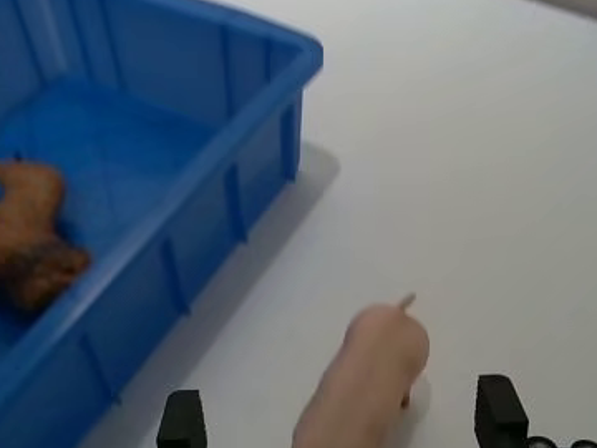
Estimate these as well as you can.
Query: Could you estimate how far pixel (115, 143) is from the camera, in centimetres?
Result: 35.3 cm
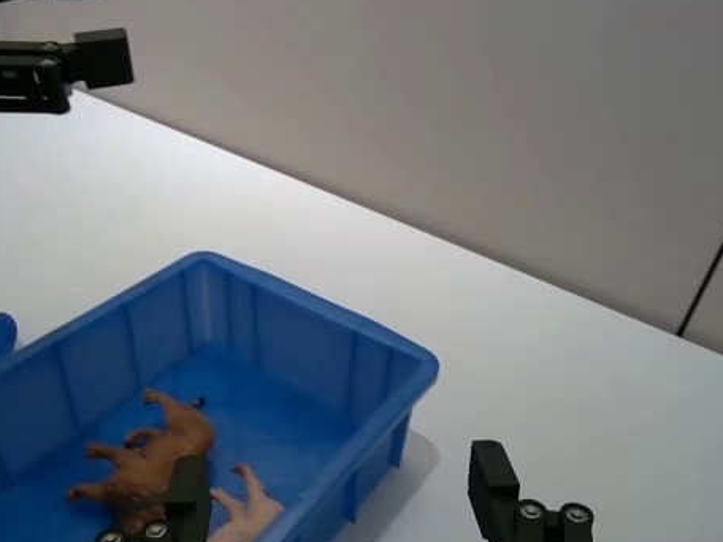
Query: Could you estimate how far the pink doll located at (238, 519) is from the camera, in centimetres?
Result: 28.8 cm
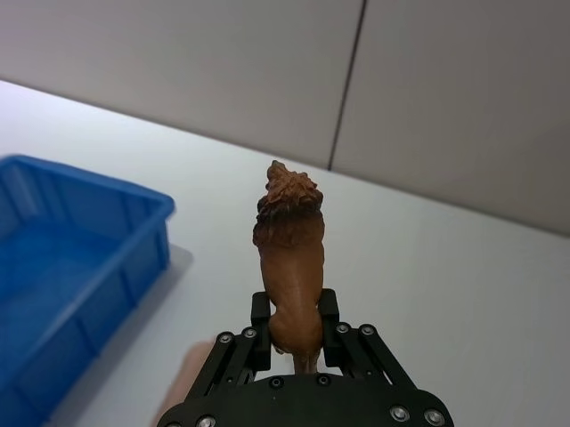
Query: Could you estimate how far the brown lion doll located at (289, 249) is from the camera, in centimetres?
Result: 16.4 cm
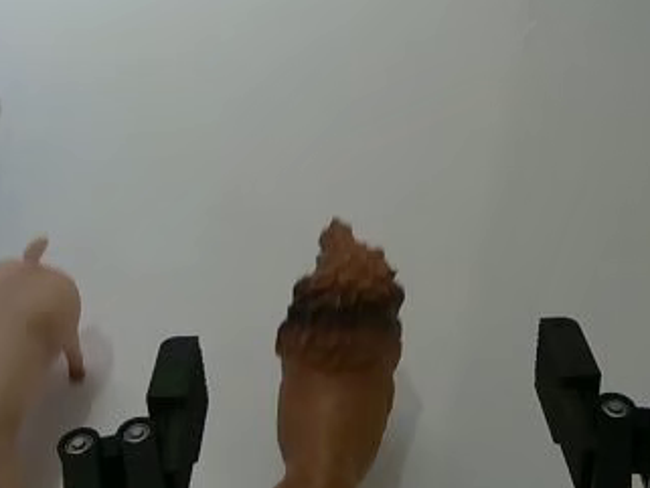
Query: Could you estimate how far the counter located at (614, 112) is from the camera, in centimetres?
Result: 35.7 cm
